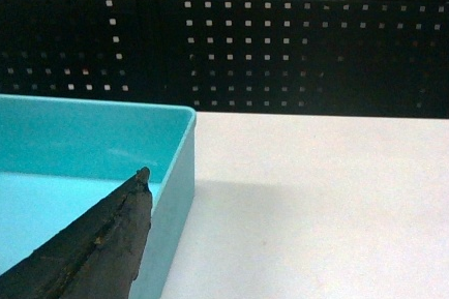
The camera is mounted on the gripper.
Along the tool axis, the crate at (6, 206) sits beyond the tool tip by 22 centimeters.
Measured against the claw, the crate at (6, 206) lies left.
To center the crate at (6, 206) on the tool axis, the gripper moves 29 centimeters to the left and 23 centimeters down.
